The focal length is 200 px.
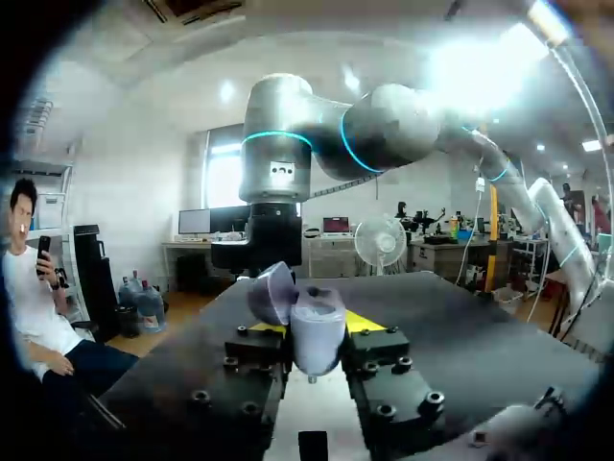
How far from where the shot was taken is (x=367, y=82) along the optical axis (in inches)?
73.36

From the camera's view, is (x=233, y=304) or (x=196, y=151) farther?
(x=196, y=151)

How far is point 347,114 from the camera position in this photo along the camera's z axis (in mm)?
211

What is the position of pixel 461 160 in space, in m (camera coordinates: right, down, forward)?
(2.464, -1.253, 2.592)

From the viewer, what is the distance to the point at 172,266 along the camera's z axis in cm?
236.9

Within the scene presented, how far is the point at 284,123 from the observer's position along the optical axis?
21.7cm

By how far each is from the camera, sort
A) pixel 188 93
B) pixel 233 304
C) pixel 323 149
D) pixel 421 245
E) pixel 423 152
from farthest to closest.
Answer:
1. pixel 188 93
2. pixel 421 245
3. pixel 233 304
4. pixel 323 149
5. pixel 423 152

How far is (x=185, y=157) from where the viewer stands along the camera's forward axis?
2610mm

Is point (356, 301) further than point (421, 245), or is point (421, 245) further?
point (421, 245)

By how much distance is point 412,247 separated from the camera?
1.70 m

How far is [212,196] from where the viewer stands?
2.97 meters

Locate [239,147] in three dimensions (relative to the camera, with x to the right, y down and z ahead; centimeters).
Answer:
(-122.3, -139.6, 284.4)

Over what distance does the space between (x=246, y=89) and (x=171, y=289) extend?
2865 mm

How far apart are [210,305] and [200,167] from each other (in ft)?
10.34

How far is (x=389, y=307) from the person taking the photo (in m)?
0.41

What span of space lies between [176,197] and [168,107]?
4.491 feet

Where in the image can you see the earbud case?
[317,335]

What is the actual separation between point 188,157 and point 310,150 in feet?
11.30
